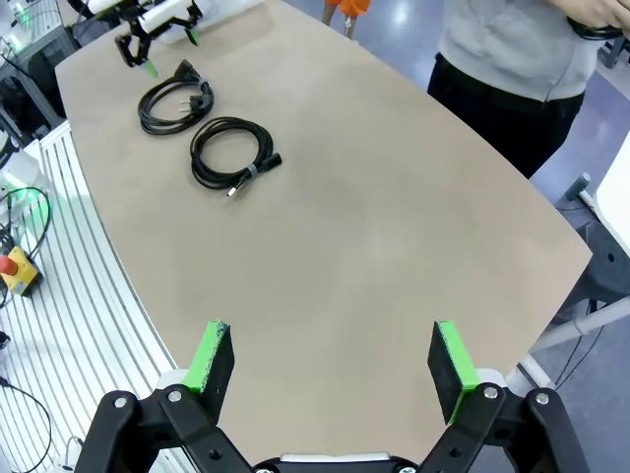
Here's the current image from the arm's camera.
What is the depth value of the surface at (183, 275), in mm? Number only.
464
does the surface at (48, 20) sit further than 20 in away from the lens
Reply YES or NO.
YES.
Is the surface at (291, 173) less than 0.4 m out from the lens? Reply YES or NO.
NO.
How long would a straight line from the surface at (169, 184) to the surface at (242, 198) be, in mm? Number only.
127
